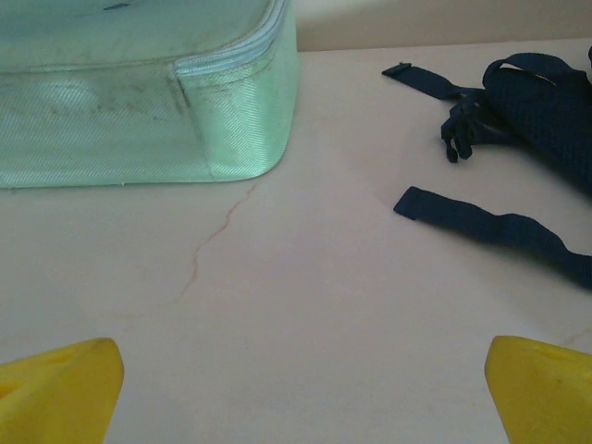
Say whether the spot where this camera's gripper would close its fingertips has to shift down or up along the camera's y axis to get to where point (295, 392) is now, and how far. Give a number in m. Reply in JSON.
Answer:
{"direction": "down", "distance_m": 0.041}

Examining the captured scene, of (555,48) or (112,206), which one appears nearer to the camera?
(112,206)

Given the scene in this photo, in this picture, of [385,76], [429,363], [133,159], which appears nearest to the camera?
[429,363]

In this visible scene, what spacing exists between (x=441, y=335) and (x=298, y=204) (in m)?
0.115

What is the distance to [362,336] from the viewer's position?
0.567 feet

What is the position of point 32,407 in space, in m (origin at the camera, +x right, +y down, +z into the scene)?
(-0.048, 0.034, 0.065)

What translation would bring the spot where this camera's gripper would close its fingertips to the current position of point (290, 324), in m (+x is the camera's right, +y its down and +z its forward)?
(-0.005, 0.017, 0.087)

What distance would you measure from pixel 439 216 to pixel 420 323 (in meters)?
0.070

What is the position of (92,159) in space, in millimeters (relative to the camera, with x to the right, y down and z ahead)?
(-140, -41, 247)

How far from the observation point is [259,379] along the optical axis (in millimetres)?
163

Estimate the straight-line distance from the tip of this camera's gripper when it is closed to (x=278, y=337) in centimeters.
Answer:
8.7

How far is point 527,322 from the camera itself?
0.170 metres

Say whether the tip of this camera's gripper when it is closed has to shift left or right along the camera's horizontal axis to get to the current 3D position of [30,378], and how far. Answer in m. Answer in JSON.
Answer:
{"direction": "left", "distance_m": 0.054}

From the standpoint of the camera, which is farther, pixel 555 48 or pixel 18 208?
pixel 555 48

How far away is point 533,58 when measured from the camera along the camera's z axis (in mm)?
260

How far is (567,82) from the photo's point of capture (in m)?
0.253

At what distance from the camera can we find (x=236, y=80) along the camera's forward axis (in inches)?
8.15

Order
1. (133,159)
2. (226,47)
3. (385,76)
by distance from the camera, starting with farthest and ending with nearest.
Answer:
1. (385,76)
2. (133,159)
3. (226,47)

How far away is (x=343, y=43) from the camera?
0.422 m

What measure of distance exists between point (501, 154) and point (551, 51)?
0.199m

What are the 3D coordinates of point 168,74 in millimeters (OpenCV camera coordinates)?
(-71, -81, 200)

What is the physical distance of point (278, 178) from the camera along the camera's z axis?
0.258 meters

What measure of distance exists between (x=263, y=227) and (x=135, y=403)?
11.4cm

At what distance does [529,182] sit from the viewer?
0.233 m

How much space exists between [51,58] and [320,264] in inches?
7.67

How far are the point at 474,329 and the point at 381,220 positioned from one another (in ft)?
0.262

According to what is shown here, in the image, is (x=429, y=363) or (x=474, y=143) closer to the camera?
(x=429, y=363)
